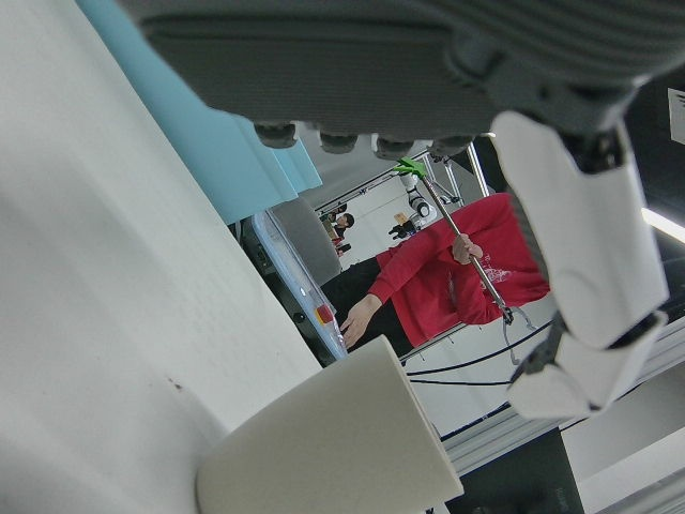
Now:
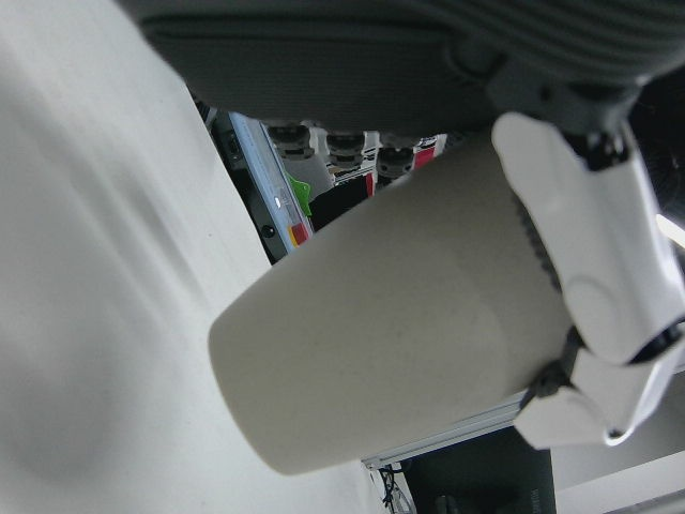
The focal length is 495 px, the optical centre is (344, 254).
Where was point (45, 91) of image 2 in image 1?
[194, 315]
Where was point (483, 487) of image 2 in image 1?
[513, 494]
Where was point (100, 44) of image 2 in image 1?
[195, 249]
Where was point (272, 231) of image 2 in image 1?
[302, 317]
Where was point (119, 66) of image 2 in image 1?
[206, 257]
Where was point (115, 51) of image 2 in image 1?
[201, 247]
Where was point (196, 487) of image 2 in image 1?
out of view
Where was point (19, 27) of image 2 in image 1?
[174, 280]
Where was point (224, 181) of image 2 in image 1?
[269, 297]
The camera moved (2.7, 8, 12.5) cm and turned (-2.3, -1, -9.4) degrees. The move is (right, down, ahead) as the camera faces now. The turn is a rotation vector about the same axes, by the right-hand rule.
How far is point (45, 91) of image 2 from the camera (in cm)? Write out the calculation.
Match in image 1: (194, 315)
Lens distortion: small
Corrected for the turn = (194, 315) rotated by (2.3, 1, 9.4) degrees = (198, 270)
Disparity in y = 270 - 91 = 179 px
Pixels from centre = 270 - 254 = 16 px
Depth = (focal length * move down - pixels from centre * move ahead) / disparity = (495 * 8 - 16 * 12.5) / 179 = (3960 - 200) / 179 = 3760 / 179 = 21.0 cm
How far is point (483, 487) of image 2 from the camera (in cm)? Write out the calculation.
Match in image 1: (513, 494)
Lens distortion: small
Corrected for the turn = (513, 494) rotated by (2.3, 1, 9.4) degrees = (480, 496)
Disparity in y = 496 - 487 = 9 px, too small to triangulate
Estimated depth: about 112.9 cm
